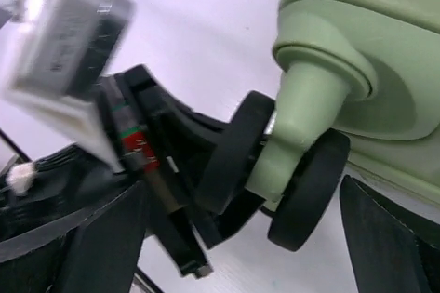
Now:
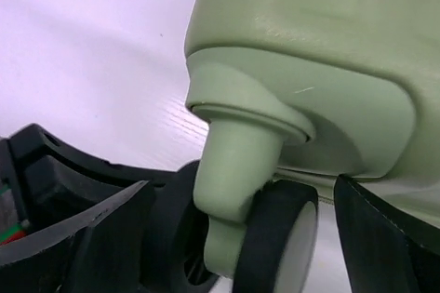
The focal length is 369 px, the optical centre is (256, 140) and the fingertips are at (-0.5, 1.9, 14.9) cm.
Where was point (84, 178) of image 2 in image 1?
[178, 110]
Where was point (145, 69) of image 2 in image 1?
[228, 56]
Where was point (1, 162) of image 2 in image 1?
[120, 88]
